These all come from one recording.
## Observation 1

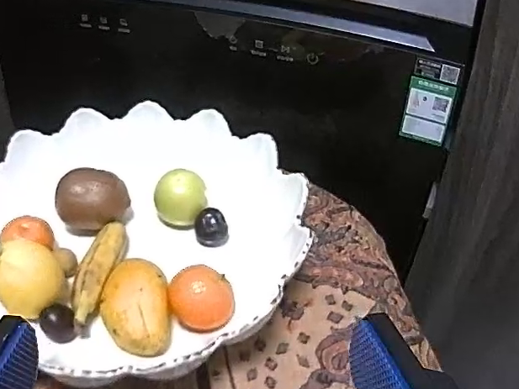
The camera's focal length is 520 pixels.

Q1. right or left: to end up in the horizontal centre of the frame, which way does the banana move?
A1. right

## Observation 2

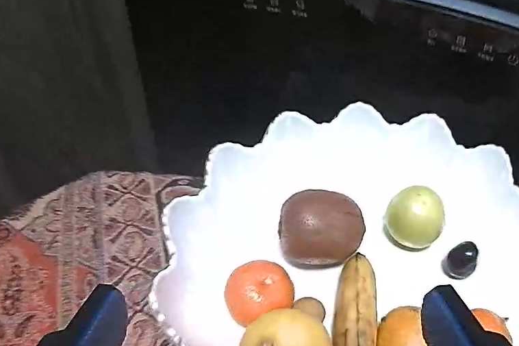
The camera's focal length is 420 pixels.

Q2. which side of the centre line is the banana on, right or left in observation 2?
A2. right

